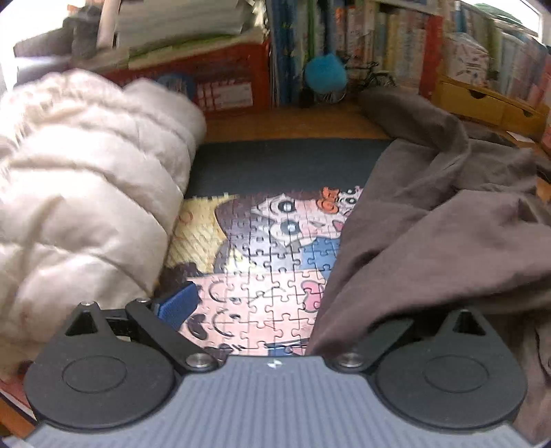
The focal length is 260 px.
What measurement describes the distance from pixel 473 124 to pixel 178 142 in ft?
1.831

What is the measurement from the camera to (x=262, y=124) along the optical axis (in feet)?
1.330

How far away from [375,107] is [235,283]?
1.178 feet

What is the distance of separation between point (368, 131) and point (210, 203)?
0.882 ft

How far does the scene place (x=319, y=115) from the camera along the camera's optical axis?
427 mm

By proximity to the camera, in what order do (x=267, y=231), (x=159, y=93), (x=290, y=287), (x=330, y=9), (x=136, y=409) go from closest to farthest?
(x=136, y=409) < (x=290, y=287) < (x=267, y=231) < (x=159, y=93) < (x=330, y=9)

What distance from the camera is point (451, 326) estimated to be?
66 millimetres

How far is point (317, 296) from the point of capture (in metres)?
0.181

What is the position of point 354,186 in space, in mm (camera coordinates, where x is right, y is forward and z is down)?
(84, 268, -36)

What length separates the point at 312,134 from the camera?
1.212 feet

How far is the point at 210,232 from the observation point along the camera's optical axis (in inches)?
9.10

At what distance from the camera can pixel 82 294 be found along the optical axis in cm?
10.6

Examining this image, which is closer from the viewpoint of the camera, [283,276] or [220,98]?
[283,276]

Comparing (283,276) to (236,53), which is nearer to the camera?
(283,276)

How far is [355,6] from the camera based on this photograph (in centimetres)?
35.4

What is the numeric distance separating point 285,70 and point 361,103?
15.4cm

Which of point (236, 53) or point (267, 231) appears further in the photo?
point (236, 53)

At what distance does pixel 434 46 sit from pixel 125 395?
2.126ft

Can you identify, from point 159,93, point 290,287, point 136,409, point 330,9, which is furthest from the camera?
point 330,9

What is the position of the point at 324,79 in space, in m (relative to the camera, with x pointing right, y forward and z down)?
(0.087, 0.407, -0.251)

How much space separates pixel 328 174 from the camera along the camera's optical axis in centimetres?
28.6

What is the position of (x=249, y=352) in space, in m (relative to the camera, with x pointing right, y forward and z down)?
(-0.018, 0.153, 0.087)

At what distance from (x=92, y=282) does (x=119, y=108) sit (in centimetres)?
17.8
